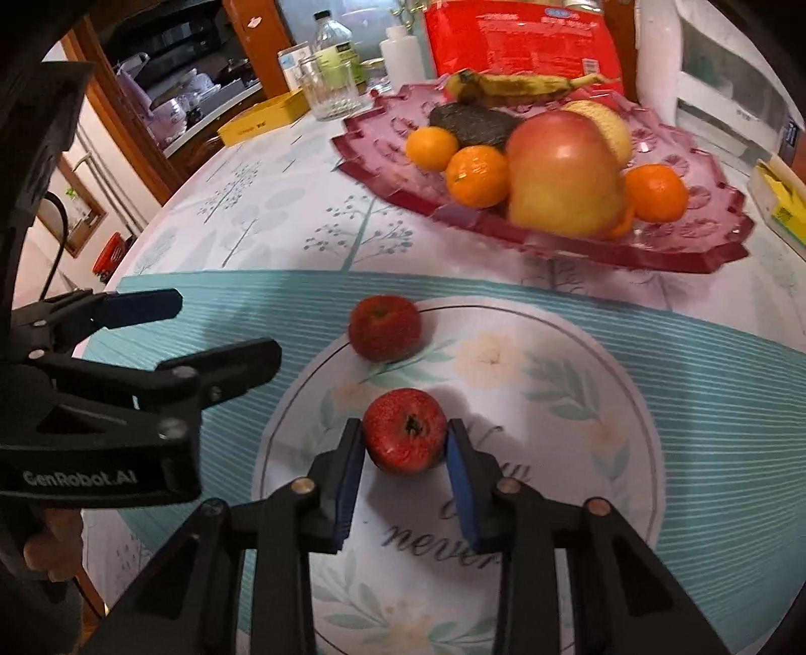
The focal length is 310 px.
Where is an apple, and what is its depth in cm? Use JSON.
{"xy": [404, 421], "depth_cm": 10.4}
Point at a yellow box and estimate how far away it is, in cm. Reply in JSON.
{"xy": [264, 117], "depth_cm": 39.5}
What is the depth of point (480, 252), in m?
0.176
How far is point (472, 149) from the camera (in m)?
0.152
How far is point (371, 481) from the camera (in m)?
0.127
